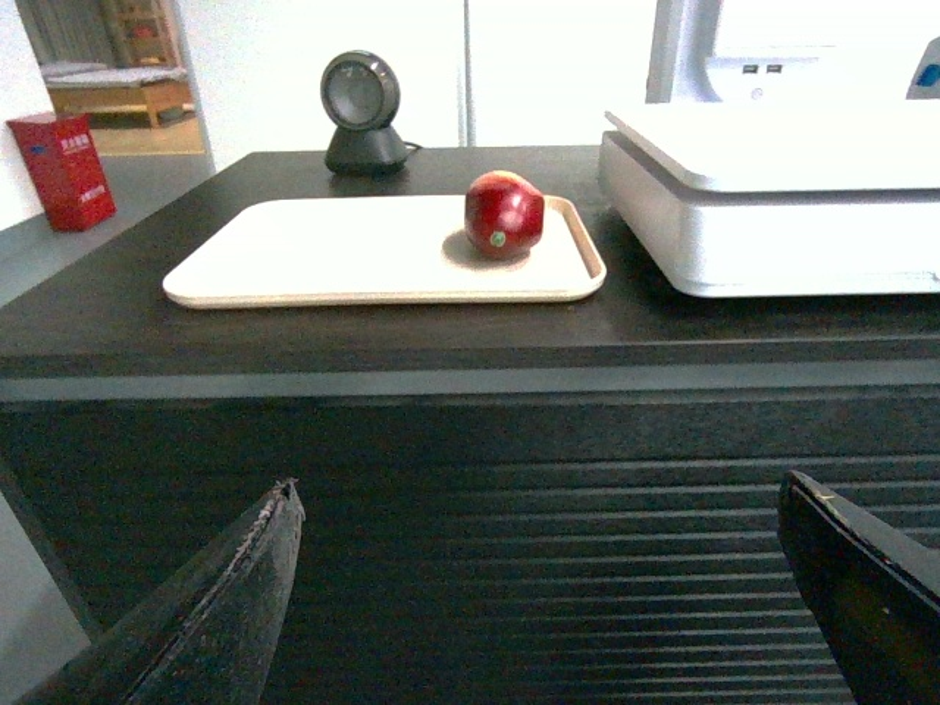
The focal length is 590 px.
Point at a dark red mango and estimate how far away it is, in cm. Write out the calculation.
Location: (503, 218)
Edge pixels: (464, 215), (544, 215)
Span in the image = 544 - 464 = 80 px
Actual span ~ 5.9 cm
Depth = focal length * actual span / span in the image = 590 * 5.9 / 80 = 43.5 cm
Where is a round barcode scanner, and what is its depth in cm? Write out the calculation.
Location: (364, 109)
Edge pixels: (359, 52), (367, 172)
Span in the image = sqrt((367 - 359)**2 + (172 - 52)**2) = 120 px
Actual span ~ 13.3 cm
Depth = focal length * actual span / span in the image = 590 * 13.3 / 120 = 65.4 cm
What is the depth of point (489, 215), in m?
0.423
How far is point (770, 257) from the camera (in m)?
0.337
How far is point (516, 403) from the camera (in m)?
0.355
